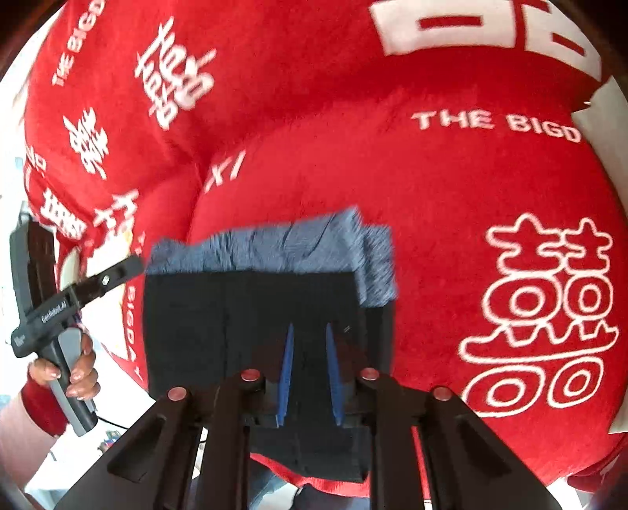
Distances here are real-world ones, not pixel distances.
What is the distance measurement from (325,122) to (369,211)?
14.8 cm

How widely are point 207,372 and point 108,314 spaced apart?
1.850 feet

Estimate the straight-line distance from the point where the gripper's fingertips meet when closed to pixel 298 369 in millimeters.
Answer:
30

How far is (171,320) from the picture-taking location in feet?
0.712

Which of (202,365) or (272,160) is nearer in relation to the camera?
(202,365)

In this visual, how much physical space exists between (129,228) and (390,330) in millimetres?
675

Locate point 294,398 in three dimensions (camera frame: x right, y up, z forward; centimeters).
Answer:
(-0.9, -8.3, 13.7)

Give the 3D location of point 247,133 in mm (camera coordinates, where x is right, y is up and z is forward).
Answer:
(-97, 211, 330)

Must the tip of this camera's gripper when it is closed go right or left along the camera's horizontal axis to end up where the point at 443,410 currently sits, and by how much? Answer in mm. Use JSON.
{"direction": "right", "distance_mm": 40}

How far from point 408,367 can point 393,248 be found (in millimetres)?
100

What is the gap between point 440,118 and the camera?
0.196 metres

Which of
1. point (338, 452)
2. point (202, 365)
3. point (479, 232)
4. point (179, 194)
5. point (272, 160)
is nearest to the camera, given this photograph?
point (338, 452)

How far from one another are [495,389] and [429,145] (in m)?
0.232

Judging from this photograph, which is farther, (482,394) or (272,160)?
(272,160)

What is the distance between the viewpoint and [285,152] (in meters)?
0.292

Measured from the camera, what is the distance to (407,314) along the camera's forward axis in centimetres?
17.9

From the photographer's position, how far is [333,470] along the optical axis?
11.7 centimetres

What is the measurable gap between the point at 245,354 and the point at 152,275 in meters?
0.170

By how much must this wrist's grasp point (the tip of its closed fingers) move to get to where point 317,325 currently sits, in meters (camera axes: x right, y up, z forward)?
(0.004, 0.003, 0.009)

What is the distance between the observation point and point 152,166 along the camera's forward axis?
0.399 metres

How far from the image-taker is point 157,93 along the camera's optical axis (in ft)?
0.787

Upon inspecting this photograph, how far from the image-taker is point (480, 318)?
150 mm

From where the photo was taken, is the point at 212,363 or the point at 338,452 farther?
the point at 212,363

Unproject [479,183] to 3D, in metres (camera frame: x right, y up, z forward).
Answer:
(0.154, 0.076, 0.168)

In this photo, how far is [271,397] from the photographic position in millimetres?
69

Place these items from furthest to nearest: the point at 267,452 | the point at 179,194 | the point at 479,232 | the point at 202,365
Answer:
the point at 179,194 → the point at 202,365 → the point at 479,232 → the point at 267,452

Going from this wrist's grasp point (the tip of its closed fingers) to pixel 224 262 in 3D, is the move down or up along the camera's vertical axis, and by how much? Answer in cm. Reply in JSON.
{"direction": "up", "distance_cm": 4.1}
